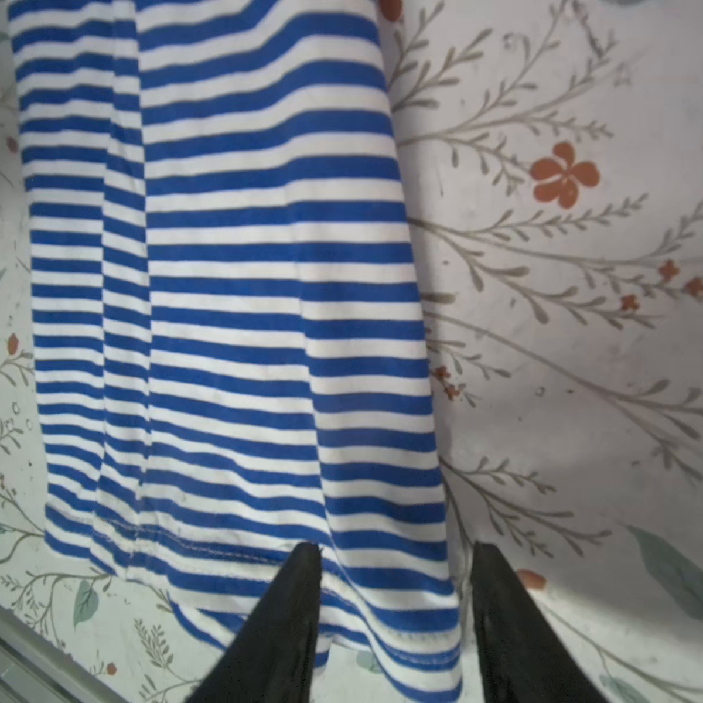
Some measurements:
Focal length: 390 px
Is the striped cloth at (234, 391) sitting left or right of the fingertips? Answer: Left
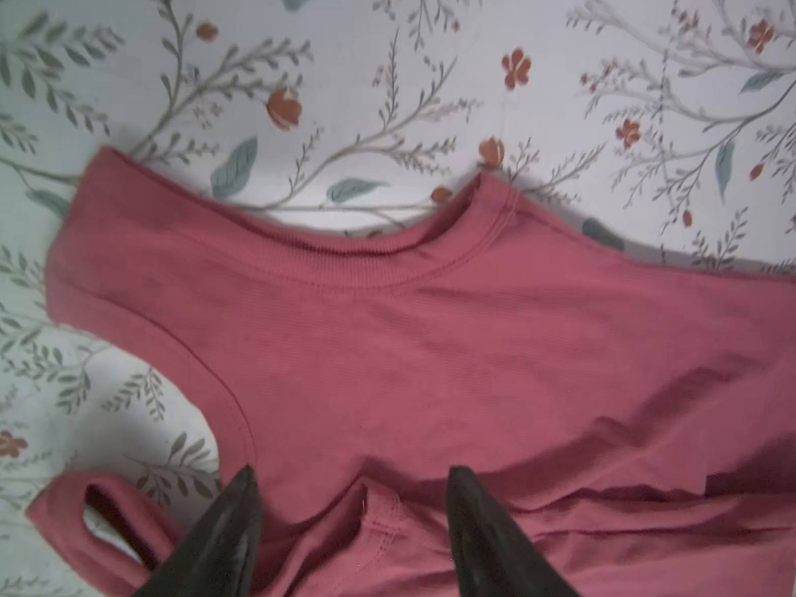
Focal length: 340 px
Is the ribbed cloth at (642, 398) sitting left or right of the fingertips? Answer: Right
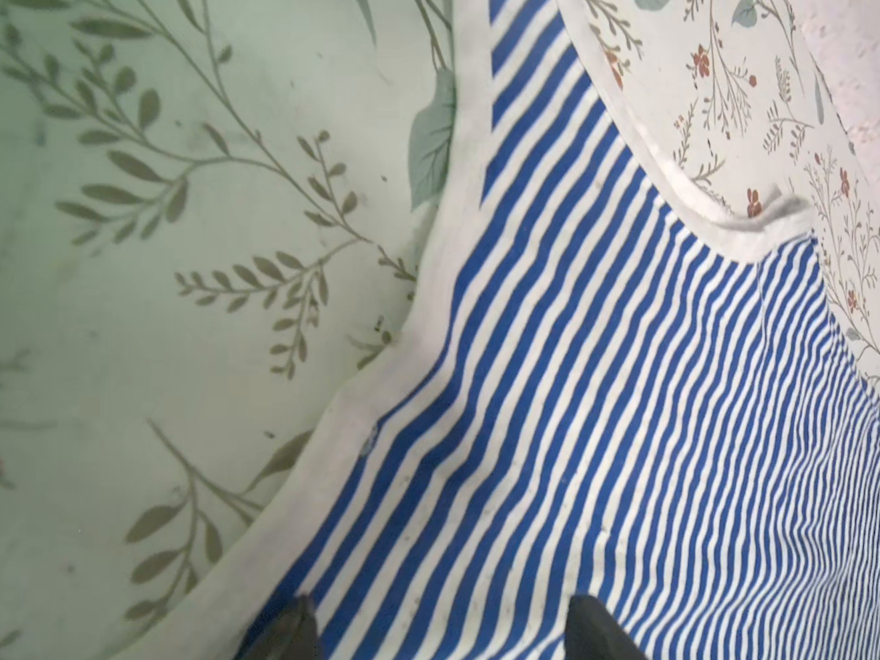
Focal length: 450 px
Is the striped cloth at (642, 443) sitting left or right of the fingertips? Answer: Right
